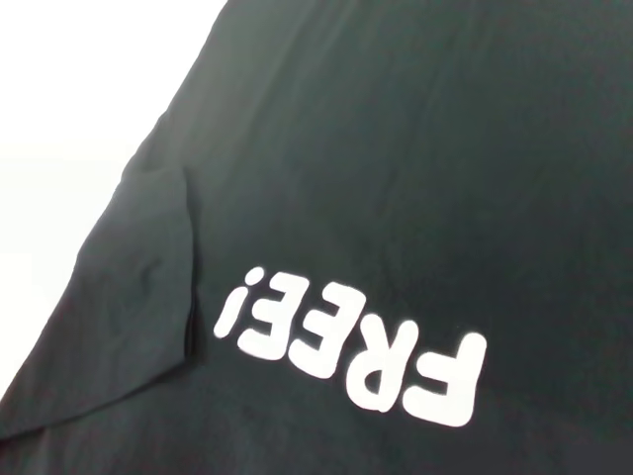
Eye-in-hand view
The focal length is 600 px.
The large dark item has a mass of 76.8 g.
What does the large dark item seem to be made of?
It seems to be made of fabric.
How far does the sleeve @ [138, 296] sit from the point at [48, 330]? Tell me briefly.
Straight-line distance, the point at [48, 330] to the sleeve @ [138, 296]: 9.4 cm.
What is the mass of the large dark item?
76.8 g
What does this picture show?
It shows a black shirt with the word "FREE!" printed on it in white, lying on a white surface.
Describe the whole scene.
A black shirt lies on a bright white surface and fills most of the view. A sleeve lies at the left, and the word "FREE!" appears upside down in bold, rounded white letters. The fabric is mostly smooth, with a few soft creases.
